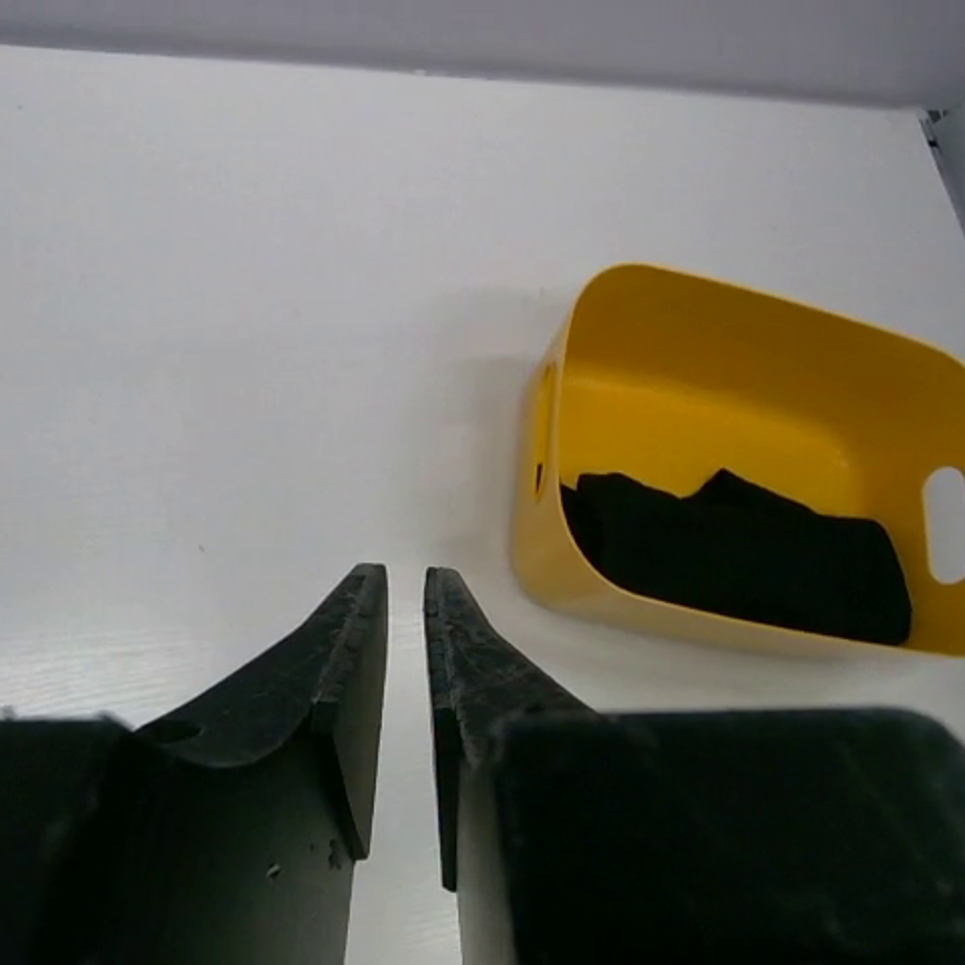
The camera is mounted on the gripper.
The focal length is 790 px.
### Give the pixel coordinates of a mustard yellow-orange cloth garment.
I can't spot any mustard yellow-orange cloth garment.

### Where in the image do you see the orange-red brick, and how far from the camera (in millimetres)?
The camera can't see the orange-red brick from here.

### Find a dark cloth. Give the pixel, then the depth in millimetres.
732,565, 513 millimetres

